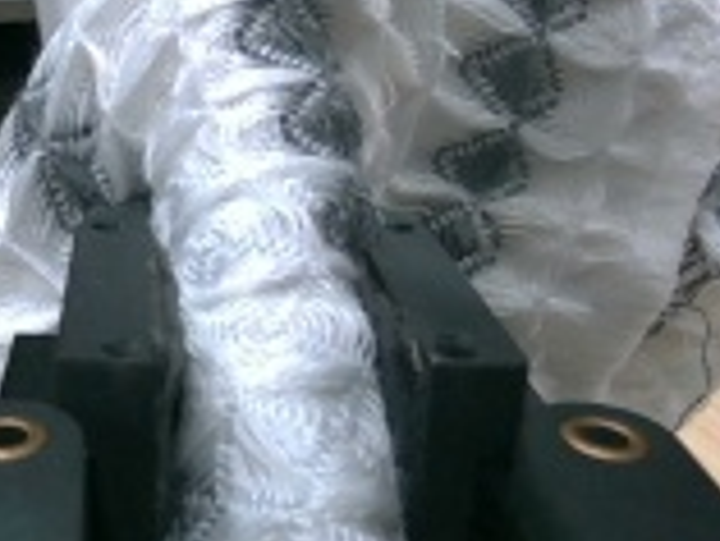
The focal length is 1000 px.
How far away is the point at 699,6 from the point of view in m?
0.116

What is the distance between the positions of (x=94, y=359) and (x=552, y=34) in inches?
2.59

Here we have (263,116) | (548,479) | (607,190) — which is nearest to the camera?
(548,479)

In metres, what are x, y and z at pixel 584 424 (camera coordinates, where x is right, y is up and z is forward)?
(0.015, -0.011, 0.077)

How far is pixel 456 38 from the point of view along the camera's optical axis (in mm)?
110

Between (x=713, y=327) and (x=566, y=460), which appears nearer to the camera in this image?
(x=566, y=460)

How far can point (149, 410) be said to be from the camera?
0.238ft

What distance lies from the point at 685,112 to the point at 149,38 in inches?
2.50

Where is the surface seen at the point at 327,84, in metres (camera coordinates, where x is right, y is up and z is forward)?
(-0.003, 0.017, 0.093)

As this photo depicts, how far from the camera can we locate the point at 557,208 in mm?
120

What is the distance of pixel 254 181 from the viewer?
0.088m

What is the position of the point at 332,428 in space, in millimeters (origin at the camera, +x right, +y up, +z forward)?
(-2, -12, 79)

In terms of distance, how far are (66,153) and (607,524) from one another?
0.192ft

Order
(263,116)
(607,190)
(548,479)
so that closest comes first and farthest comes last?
(548,479), (263,116), (607,190)

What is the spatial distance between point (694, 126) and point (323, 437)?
0.219ft

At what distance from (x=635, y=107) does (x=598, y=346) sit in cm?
2.8

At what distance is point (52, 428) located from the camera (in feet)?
0.223

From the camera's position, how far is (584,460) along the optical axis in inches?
2.86

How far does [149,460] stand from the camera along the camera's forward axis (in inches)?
2.90

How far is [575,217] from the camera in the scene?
120mm

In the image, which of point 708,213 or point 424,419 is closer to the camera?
point 424,419

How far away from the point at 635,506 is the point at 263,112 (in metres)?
0.045

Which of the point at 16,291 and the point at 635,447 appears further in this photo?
the point at 16,291
